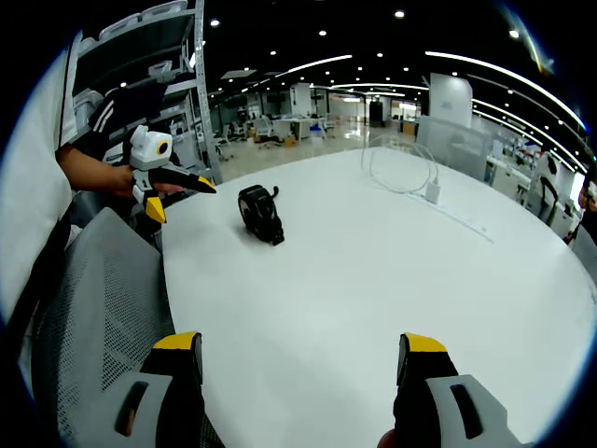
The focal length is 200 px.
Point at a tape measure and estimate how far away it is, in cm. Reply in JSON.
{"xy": [260, 212], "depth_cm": 31.8}
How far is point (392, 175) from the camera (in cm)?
57.5
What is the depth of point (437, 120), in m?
0.822
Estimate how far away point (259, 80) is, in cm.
449.9
